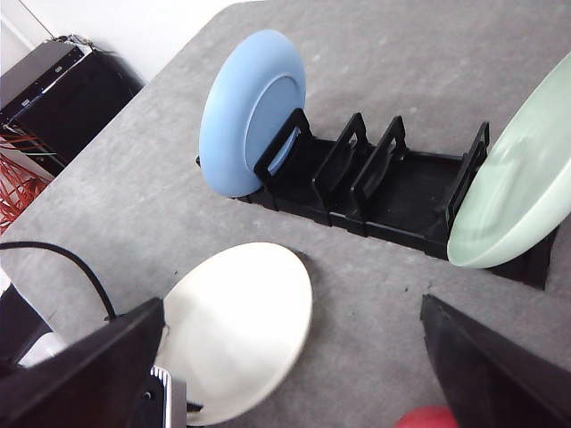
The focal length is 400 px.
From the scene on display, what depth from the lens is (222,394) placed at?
39.8cm

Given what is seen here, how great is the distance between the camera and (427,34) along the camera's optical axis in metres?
0.606

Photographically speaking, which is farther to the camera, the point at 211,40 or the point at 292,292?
the point at 211,40

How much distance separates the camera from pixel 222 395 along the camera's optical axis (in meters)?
0.397

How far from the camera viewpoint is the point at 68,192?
78.8cm

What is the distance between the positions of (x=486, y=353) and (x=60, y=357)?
0.092 meters

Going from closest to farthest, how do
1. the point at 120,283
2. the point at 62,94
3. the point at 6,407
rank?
the point at 6,407 → the point at 120,283 → the point at 62,94

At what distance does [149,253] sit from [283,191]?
8.75 inches

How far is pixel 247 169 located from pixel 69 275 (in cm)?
36.8

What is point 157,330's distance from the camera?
0.379 ft

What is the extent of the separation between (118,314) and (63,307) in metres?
0.116

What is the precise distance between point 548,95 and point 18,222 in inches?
35.24

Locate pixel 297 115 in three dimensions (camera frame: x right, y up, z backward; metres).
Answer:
(0.005, 0.123, -0.508)

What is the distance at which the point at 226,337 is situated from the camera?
0.439m

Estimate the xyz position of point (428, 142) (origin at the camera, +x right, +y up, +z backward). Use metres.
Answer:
(0.162, 0.085, -0.484)

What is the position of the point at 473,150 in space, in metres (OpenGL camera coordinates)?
(0.160, 0.056, -0.361)

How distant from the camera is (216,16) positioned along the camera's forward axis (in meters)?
1.010

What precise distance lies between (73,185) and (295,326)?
0.607m

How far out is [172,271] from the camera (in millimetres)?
538

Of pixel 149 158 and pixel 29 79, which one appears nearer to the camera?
pixel 149 158

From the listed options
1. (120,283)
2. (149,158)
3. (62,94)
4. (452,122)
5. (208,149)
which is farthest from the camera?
(62,94)

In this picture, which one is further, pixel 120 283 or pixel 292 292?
pixel 120 283

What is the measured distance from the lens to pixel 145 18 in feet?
4.306
